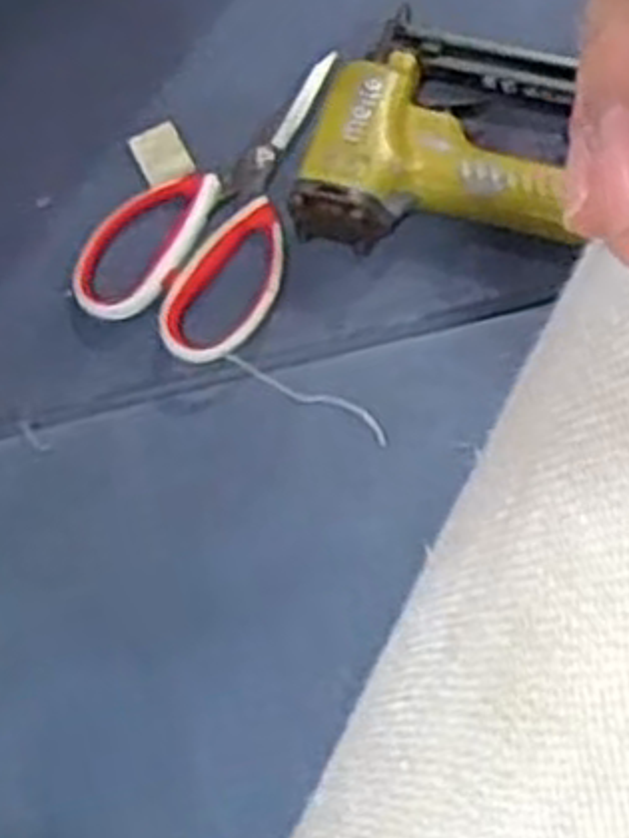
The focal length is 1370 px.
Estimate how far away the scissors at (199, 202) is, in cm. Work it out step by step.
Opposite edges: (72, 270), (327, 83)
Real size across the view ≈ 16.7 cm
Size in pixels = √((327 − 72)² + (270 − 83)²) = 316 px
Distance from the camera = focal length × real size / size in pixels = 1370 × 16.7 / 316 = 72.4 cm
